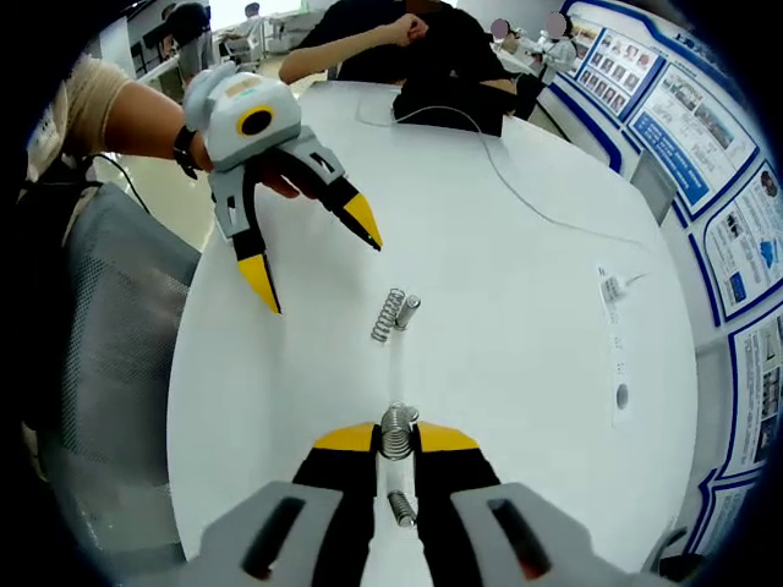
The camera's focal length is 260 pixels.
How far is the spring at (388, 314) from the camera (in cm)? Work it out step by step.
Physical span ≈ 5.5 cm
Endpoints: (377, 340), (399, 290)
Span in the image = √((399 − 377)² + (340 − 290)²) = 55 px
Depth = focal length × physical span / span in the image = 260 × 5.5 / 55 = 26.0 cm
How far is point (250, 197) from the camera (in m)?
0.17
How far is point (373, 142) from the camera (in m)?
0.36
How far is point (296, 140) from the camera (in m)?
0.17
